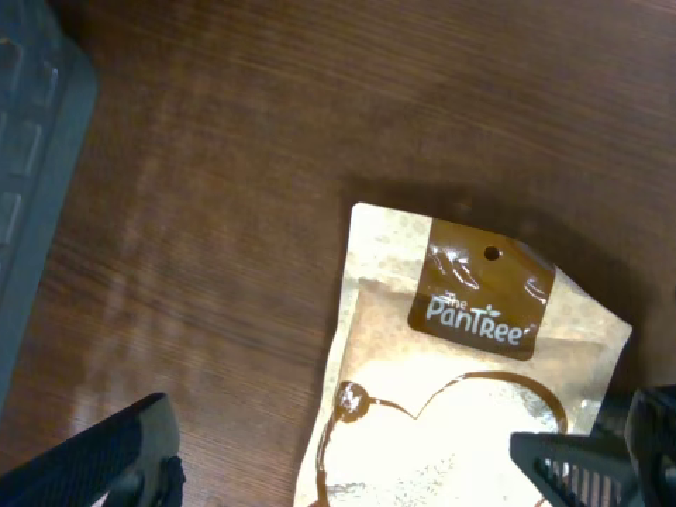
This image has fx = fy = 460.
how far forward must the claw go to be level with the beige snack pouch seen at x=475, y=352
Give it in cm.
around 12.7 centimeters
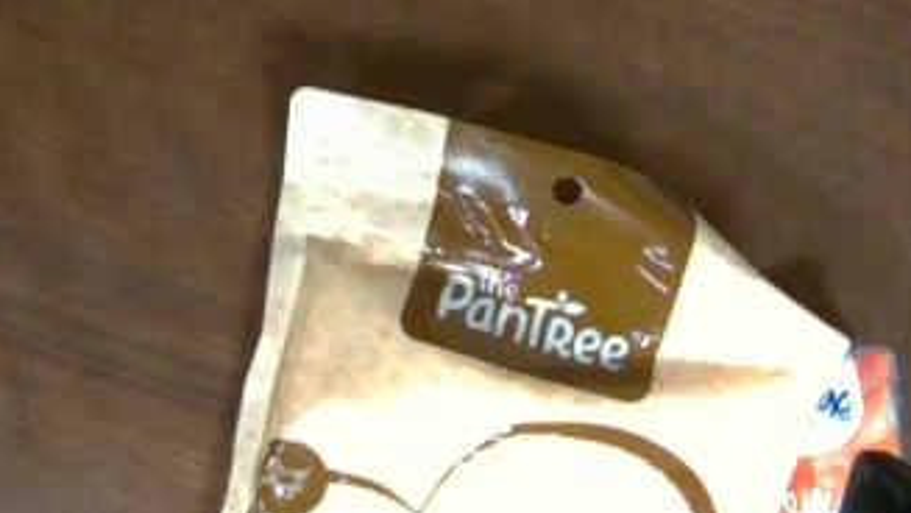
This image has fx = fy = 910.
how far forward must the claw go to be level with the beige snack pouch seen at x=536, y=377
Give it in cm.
around 12.7 centimeters
